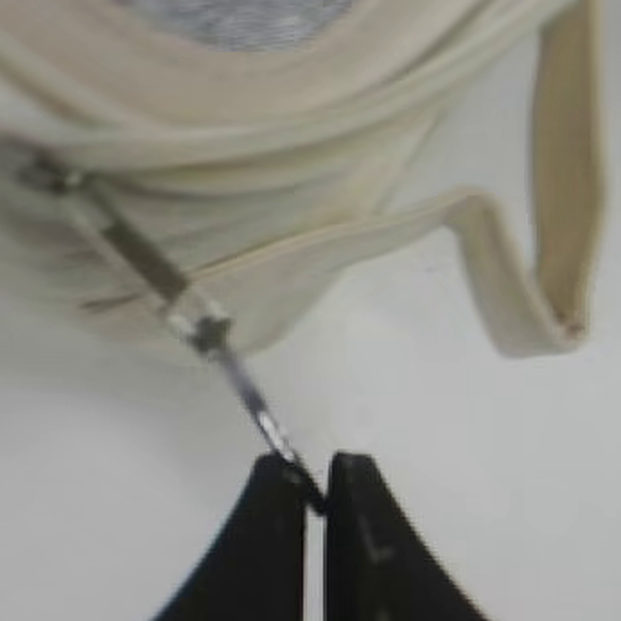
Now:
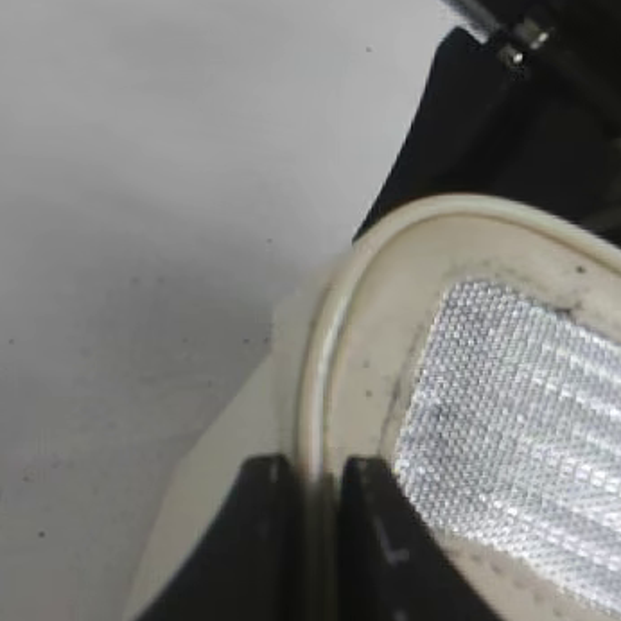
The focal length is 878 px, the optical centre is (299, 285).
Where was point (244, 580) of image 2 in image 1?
on the gripper
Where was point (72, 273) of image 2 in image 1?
out of view
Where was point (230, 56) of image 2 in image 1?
out of view
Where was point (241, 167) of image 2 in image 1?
out of view
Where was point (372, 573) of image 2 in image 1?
on the gripper
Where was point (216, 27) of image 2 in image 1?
out of view
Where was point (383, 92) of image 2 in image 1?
out of view
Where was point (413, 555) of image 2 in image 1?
on the gripper
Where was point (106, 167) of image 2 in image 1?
out of view
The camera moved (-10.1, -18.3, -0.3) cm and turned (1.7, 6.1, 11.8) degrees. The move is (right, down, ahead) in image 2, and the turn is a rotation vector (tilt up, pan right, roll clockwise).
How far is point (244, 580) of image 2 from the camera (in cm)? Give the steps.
Same point in image 1: it moves with the camera, so can't triangulate
Estimated depth: about 8.6 cm
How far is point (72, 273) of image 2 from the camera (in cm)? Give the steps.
Same point in image 1: out of view, so can't triangulate
Estimated depth: about 25.1 cm
